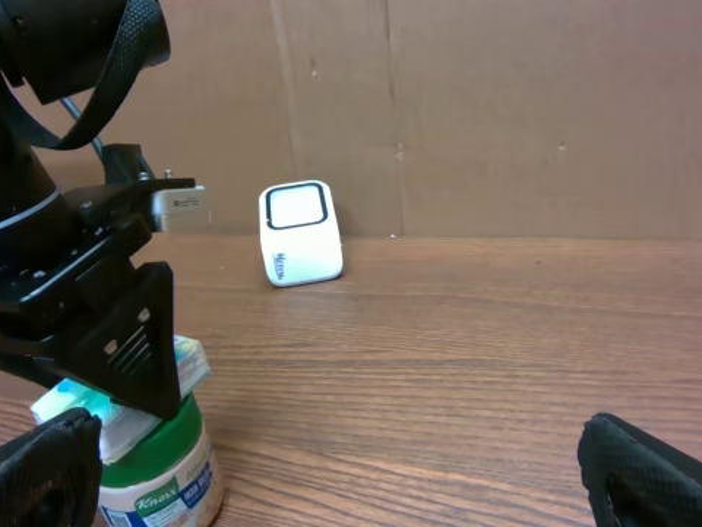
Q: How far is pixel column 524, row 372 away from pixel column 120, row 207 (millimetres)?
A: Close to 310 millimeters.
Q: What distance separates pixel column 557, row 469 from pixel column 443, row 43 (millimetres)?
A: approx 444 millimeters
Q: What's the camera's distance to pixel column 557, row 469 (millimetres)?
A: Looks like 291 millimeters.
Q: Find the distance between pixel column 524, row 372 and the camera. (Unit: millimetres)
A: About 374 millimeters from the camera.
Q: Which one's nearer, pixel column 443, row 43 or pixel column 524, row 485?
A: Looks like pixel column 524, row 485.
